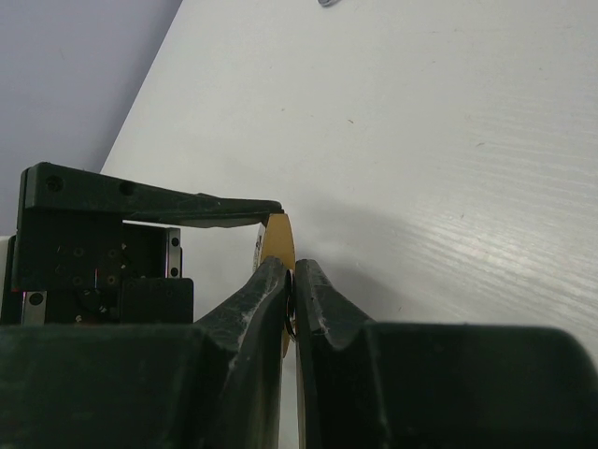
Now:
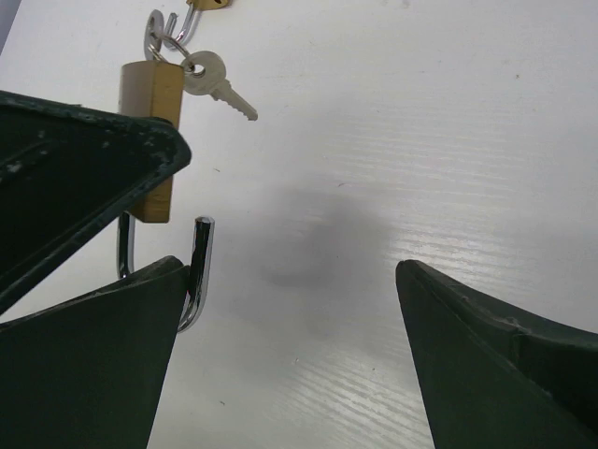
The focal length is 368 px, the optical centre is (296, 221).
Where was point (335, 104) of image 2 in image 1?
[491, 60]
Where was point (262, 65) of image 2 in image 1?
[414, 20]
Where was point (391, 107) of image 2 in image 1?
[559, 64]
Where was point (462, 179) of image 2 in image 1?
out of view
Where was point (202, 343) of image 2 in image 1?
hidden
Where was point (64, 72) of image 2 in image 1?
[224, 28]
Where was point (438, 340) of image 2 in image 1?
on the gripper
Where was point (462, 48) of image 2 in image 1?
out of view
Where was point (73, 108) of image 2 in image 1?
moved
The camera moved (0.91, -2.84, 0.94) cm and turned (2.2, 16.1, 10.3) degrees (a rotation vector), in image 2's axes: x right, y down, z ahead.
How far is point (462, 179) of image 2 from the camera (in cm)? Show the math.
Match in image 1: out of view, so can't triangulate
Depth by eye: about 20.3 cm
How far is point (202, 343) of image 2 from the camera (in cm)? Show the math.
Match in image 1: hidden, so can't triangulate
Depth by eye: about 25.8 cm
